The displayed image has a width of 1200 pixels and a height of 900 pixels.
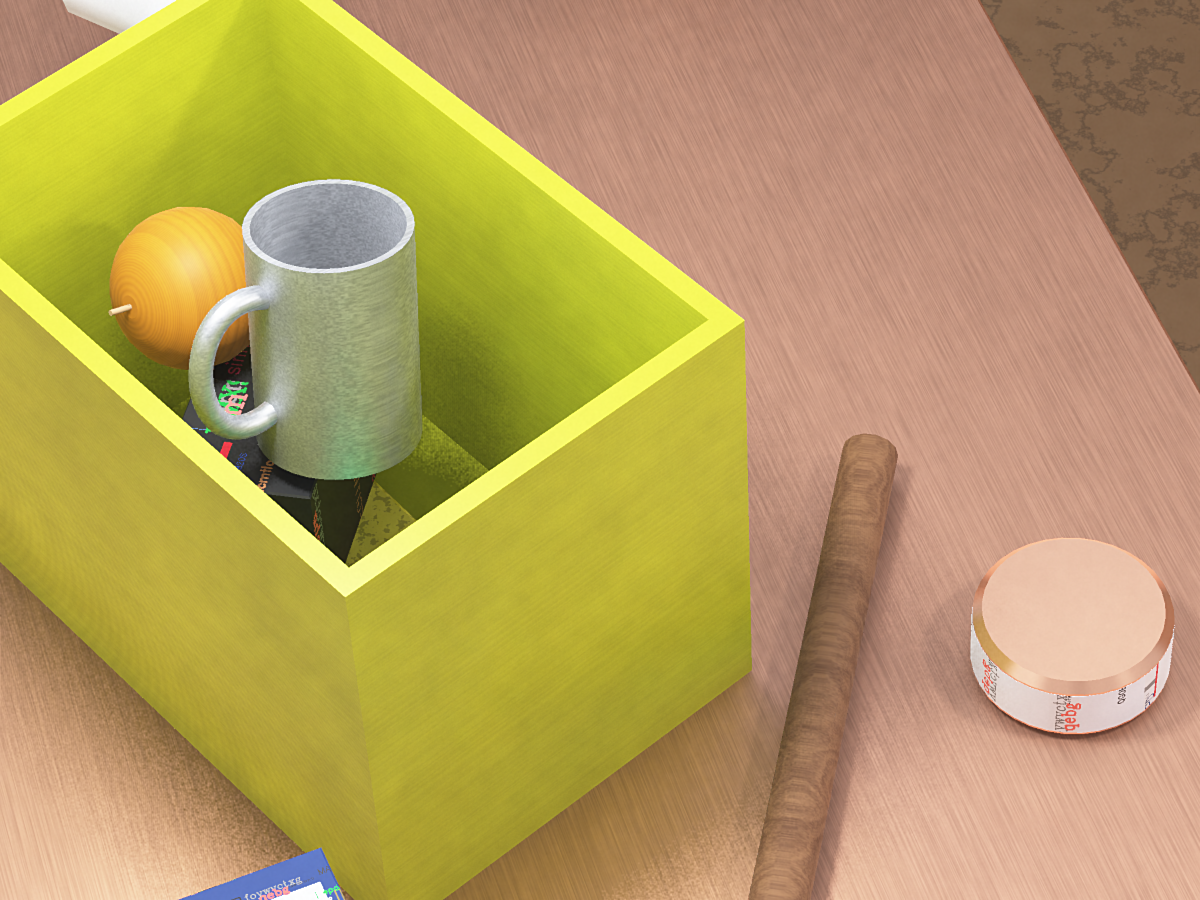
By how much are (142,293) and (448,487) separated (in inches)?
7.63

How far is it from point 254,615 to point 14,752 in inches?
7.83

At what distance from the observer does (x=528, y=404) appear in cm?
172.7

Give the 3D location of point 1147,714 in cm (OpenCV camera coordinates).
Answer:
(23.1, 11.2, 169.6)

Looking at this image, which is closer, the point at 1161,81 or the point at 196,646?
the point at 196,646

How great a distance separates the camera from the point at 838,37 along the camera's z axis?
1.977 meters

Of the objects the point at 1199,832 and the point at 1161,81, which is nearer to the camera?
the point at 1199,832

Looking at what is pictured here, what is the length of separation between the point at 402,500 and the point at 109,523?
0.190m

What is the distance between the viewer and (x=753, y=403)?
1821 millimetres

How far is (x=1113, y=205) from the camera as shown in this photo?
9.936ft

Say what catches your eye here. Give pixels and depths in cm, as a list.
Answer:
- can (1071,635): 168.1 cm

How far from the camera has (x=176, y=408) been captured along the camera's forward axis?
72.03 inches

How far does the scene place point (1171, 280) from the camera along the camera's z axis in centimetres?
297.5

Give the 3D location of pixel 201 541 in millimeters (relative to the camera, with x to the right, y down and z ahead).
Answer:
(-155, 36, 1560)

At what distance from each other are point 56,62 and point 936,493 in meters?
0.513

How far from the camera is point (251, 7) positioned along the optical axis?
1710mm

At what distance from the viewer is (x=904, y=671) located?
67.58 inches

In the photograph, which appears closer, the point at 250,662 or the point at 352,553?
the point at 250,662
